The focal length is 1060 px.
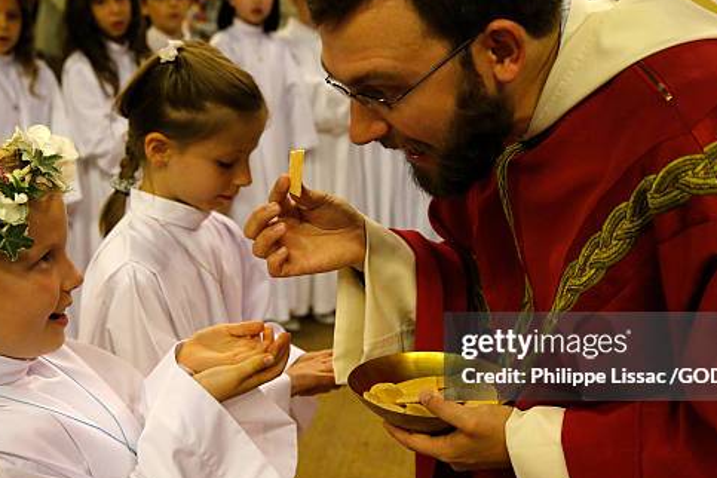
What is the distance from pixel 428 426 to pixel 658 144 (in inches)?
22.2

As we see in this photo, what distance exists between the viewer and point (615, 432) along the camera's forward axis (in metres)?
1.60

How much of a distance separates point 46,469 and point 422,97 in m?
0.88

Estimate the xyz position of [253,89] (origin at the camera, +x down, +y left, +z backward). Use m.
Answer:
(-0.40, 0.28, -2.82)

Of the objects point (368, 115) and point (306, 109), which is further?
point (306, 109)

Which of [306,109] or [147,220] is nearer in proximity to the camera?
[147,220]

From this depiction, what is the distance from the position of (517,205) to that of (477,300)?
0.35 meters

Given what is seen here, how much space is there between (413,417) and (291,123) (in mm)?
4575

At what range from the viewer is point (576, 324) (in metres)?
1.73

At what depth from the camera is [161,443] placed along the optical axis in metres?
1.91

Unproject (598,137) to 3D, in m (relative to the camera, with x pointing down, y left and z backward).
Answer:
(-0.16, -0.38, -1.70)

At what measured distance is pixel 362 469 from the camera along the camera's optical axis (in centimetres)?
410

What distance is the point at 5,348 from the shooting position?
1.86 meters

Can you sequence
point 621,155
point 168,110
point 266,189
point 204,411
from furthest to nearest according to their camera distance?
point 266,189, point 168,110, point 204,411, point 621,155

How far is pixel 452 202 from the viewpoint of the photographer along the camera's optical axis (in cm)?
218

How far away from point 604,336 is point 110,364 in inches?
41.8

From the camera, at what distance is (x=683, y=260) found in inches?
60.2

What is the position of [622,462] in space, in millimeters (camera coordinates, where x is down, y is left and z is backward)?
(333, -393, -1574)

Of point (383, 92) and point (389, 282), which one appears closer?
point (383, 92)

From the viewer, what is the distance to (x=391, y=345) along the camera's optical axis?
218 cm

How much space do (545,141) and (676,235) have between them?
0.32m

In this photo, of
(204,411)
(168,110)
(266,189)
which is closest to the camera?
(204,411)

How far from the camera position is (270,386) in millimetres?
2260
